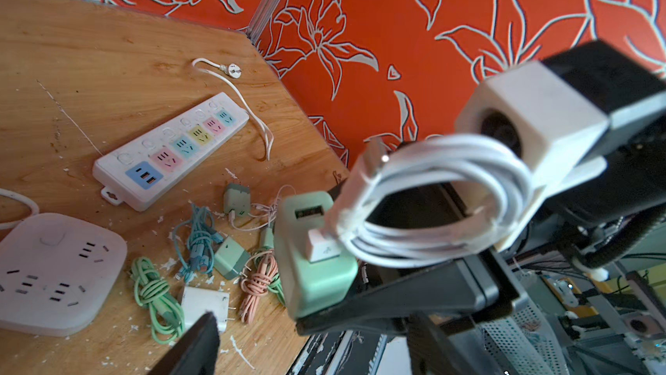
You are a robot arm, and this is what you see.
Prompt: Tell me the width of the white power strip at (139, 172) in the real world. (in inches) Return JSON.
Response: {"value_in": 3.5}

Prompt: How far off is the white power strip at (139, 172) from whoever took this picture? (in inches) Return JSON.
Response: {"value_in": 14.2}

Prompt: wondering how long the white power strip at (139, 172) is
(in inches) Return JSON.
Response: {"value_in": 12.0}

